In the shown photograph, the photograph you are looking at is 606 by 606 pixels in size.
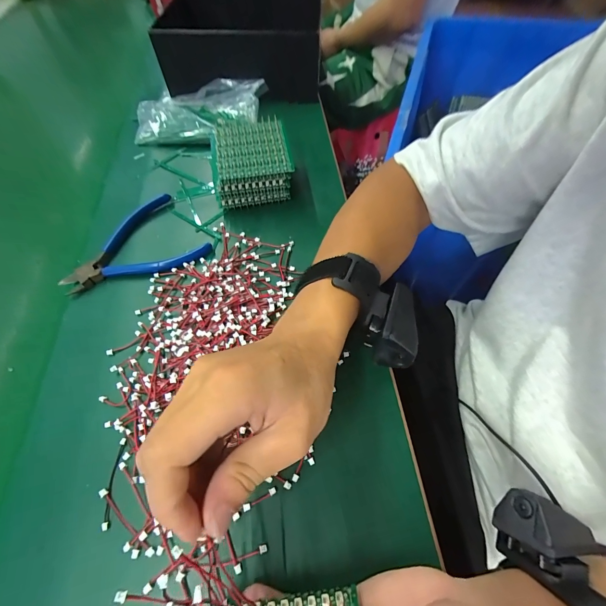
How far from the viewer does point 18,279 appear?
120.0 cm

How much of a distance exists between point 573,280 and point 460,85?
78.6cm

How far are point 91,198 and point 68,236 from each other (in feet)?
0.615

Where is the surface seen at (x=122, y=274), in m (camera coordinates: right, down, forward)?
(-0.189, -0.029, 0.322)

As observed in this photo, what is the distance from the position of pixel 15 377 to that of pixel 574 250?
1.589 ft

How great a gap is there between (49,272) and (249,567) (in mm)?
1488

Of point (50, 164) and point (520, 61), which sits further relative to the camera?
point (50, 164)

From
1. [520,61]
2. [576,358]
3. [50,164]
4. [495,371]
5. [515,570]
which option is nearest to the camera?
[515,570]

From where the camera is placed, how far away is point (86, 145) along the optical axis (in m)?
1.075

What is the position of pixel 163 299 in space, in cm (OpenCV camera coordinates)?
(-13.7, -0.3, 30.2)

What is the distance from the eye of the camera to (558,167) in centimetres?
21.7

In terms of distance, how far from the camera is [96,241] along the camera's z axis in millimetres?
1347

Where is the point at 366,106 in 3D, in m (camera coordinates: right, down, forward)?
(0.191, -0.592, 0.928)

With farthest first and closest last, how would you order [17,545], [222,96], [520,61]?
[520,61] > [222,96] > [17,545]

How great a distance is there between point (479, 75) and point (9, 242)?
62.13 inches

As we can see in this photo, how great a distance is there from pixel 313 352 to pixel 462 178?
0.200 metres

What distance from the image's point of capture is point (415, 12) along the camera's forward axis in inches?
30.62

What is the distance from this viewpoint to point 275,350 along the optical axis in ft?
0.552

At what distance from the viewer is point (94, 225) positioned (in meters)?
1.301

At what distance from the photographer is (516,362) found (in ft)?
1.065

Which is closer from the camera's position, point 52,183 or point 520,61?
point 520,61

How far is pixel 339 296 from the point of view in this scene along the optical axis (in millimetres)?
208
